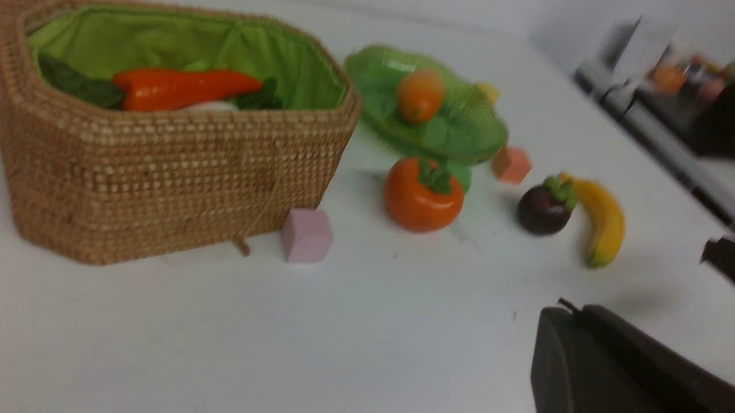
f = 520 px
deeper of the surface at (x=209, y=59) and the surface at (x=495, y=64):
the surface at (x=495, y=64)
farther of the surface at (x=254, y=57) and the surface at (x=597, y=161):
the surface at (x=597, y=161)
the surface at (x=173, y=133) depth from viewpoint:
0.347 m
